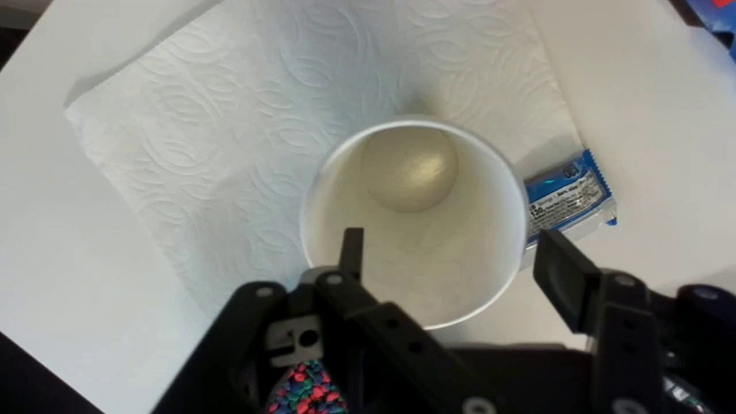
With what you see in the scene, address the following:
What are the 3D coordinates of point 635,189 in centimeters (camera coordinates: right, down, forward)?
(16.6, -1.2, 26.6)

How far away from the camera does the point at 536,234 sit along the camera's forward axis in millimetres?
256

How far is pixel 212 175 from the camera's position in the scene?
282mm

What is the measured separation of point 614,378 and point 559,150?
0.210 m

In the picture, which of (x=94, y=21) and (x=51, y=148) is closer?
(x=94, y=21)

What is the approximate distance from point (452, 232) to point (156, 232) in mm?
207

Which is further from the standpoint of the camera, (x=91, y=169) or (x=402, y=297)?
(x=91, y=169)

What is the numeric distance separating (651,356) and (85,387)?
418 millimetres

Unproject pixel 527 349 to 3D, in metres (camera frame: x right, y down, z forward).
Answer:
(0.035, 0.032, 0.095)

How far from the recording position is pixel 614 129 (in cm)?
25.4

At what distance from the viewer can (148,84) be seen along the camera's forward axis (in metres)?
0.264

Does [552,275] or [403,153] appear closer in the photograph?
[552,275]

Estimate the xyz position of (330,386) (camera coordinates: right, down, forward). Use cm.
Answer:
(-2.8, 12.5, 29.5)

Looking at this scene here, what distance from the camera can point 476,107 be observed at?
0.255 metres

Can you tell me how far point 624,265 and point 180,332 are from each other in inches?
12.86

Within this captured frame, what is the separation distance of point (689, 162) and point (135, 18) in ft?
1.134

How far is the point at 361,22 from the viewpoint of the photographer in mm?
243

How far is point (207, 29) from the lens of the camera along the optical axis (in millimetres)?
250

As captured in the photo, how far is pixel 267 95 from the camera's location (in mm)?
261

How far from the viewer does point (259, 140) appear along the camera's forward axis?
271mm

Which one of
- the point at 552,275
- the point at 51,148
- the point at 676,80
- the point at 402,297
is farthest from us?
the point at 51,148

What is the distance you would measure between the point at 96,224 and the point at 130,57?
0.122 meters

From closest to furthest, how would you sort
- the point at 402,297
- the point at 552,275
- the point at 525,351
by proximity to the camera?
1. the point at 525,351
2. the point at 552,275
3. the point at 402,297
